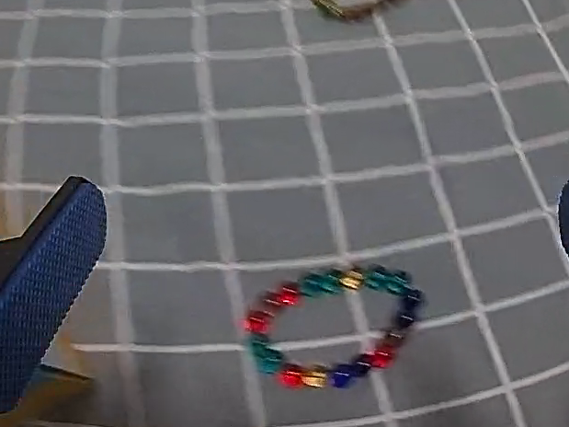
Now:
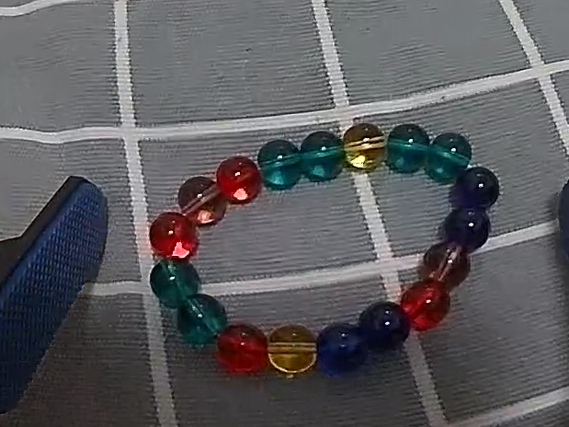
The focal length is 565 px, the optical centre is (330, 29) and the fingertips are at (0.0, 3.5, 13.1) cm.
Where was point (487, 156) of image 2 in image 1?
[419, 282]
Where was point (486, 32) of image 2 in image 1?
[425, 211]
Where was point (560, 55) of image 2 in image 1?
[468, 223]
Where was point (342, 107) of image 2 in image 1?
[343, 253]
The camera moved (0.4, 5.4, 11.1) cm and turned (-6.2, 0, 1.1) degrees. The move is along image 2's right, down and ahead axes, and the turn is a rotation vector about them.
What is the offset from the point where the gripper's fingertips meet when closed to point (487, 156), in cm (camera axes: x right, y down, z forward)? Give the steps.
Same point in image 1: (419, 282)
Lens distortion: large, but it mostly cancels out here
Without the rotation = (419, 282) rotated by (6.2, 0, -1.1) degrees = (419, 210)
Parallax in x = 419 - 487 = -68 px
Pixels from centre = 419 - 330 = 89 px
Depth = (focal length * move right - pixels from centre * move ahead) / parallax = (565 * 0.4 - 89 * 11.1) / (-68) = (226 - 987.9) / (-68) = -761.9 / (-68) = 11.2 cm
Right of the camera: about 3.3 cm
Down from the camera: about 2.6 cm
Offset = (right, down, depth) - fingertips = (3.3, 2.6, 11.2) - (0.0, 3.5, 13.1) = (3.3, -0.9, -1.9) cm
Between the fingers? maybe
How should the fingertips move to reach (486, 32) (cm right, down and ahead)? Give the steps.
Same point in image 1: (425, 211)
Lens distortion: too large to triangulate
Estimated depth: about 14.0 cm
Right of the camera = (x - centre x) * depth / focal length = (486 - 330) * 14.0 / 565 = 3.9 cm
Down from the camera = (y - centre y) * depth / focal length = (32 - 29) * 14.0 / 565 = 0.1 cm
Offset = (right, down, depth) - fingertips = (3.9, 0.1, 14.0) - (0.0, 3.5, 13.1) = (3.9, -3.4, 0.9) cm
Between the fingers? no
